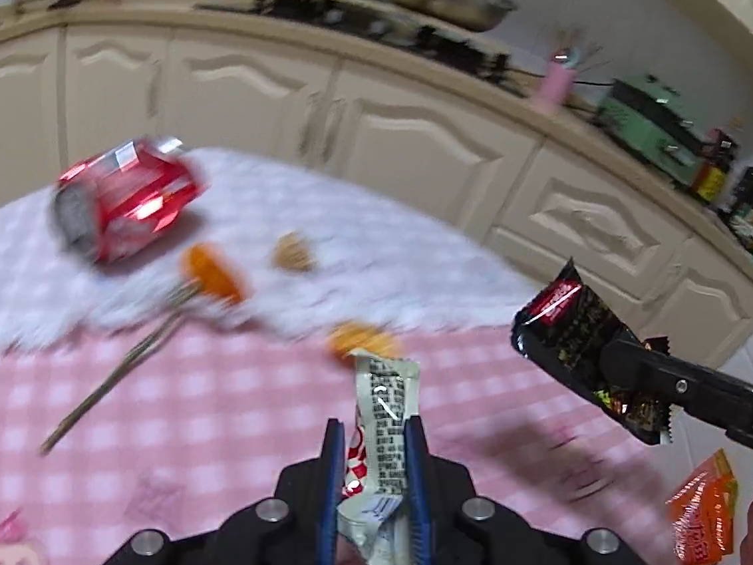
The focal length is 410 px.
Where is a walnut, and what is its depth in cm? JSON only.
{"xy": [295, 253], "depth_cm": 25.5}
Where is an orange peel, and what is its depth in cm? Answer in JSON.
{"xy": [215, 276], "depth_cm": 19.8}
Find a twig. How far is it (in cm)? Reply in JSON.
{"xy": [108, 385], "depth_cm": 16.8}
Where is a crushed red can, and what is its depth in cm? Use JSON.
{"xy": [125, 206], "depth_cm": 21.1}
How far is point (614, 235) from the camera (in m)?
0.746
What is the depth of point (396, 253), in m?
0.307
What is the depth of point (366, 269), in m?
0.282
